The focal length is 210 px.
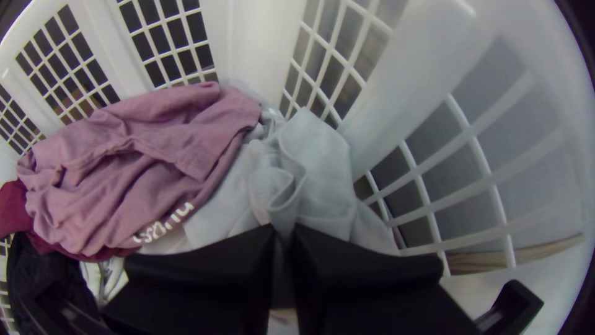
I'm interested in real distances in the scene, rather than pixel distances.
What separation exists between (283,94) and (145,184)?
0.156 meters

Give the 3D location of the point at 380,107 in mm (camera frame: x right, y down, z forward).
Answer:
(54, -35, 105)

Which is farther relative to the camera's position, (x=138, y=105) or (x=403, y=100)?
(x=138, y=105)

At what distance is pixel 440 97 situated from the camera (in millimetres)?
67

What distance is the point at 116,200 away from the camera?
0.460ft

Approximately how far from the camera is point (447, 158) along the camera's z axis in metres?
0.072

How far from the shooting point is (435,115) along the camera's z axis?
73 millimetres

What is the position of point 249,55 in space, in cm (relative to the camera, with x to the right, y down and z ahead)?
(-3.4, -12.0, 19.6)

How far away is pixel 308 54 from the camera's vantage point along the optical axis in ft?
0.483

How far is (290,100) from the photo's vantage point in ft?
0.665

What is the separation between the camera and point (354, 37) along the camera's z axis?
9.9 centimetres

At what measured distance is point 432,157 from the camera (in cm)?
8.1

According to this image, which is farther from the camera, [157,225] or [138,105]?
[138,105]

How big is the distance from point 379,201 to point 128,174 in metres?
0.196

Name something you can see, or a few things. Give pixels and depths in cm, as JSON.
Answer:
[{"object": "bunched pale shirt", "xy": [322, 148], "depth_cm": 12.8}, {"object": "basket", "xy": [254, 49], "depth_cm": 18.8}]

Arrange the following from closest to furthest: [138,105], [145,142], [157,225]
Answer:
[157,225]
[145,142]
[138,105]

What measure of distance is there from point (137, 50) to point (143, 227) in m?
0.178

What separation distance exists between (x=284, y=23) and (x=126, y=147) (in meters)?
0.175
